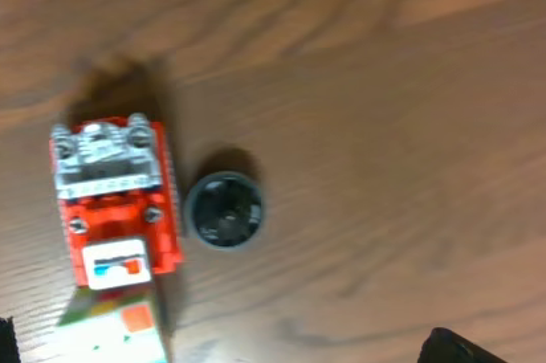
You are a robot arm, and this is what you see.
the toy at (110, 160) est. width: 0.07 m
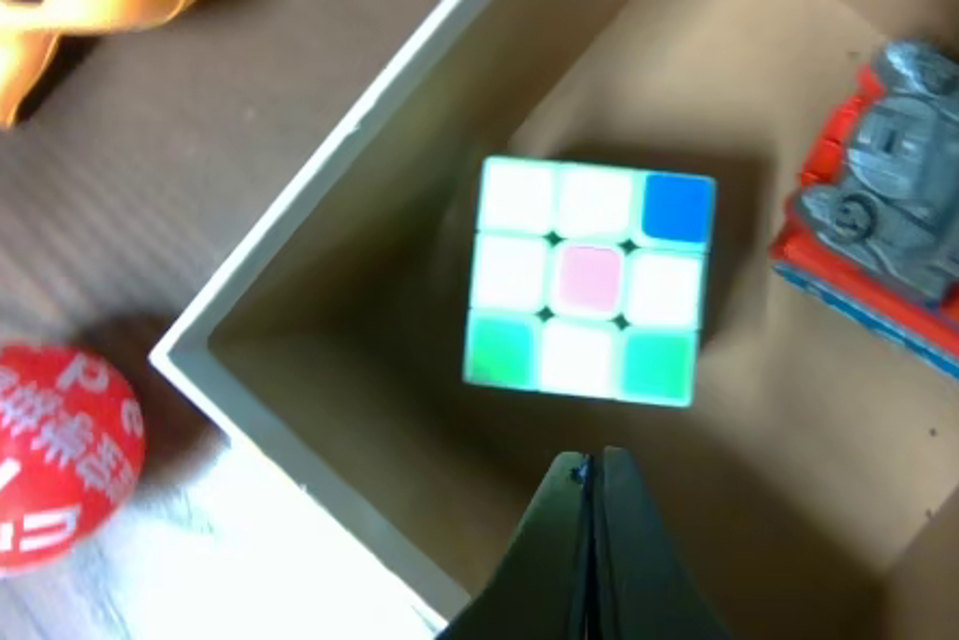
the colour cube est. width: 0.06 m
